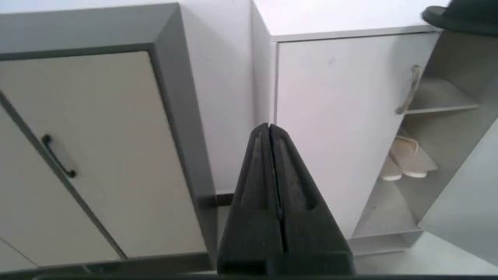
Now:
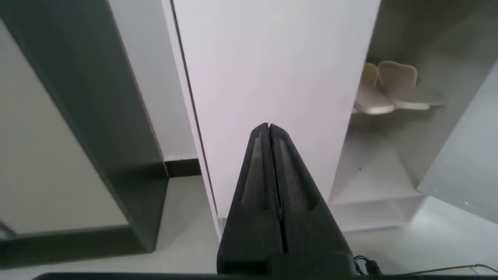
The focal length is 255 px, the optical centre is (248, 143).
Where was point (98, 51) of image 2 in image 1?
[195, 135]
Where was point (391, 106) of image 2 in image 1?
[400, 175]
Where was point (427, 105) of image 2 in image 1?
[425, 174]
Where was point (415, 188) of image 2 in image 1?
[416, 225]
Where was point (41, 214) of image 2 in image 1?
[150, 245]
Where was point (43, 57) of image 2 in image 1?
[186, 161]
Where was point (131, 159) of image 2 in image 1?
[207, 203]
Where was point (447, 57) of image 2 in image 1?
[440, 138]
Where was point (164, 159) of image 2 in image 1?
[216, 192]
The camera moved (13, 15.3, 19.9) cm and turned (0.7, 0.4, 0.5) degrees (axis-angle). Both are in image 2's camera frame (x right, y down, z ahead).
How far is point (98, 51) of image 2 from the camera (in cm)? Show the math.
In image 1: (195, 135)
Lens distortion: small
With the camera's turn undone = (195, 135) rotated by (-0.7, -0.4, -0.5) degrees = (193, 139)
Shift in x = 193 - 98 = 95 px
Pixels from centre = 193 - 248 = -55 px
Depth = (focal length * move right - pixels from centre * move ahead) / shift = (255 * 13 - (-55) * 19.9) / 95 = (3315 - (-1094.5)) / 95 = 4409.5 / 95 = 46.4 cm
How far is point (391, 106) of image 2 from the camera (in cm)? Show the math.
In image 1: (400, 175)
Lens distortion: small
With the camera's turn undone = (400, 175) rotated by (-0.7, -0.4, -0.5) degrees = (398, 177)
Shift in y = 177 - 106 = 71 px
Pixels from centre = 177 - 143 = 34 px
Depth = (focal length * move down - pixels from centre * move ahead) / shift = (255 * 15.3 - 34 * 19.9) / 71 = (3901.5 - 676.6) / 71 = 3224.9 / 71 = 45.4 cm
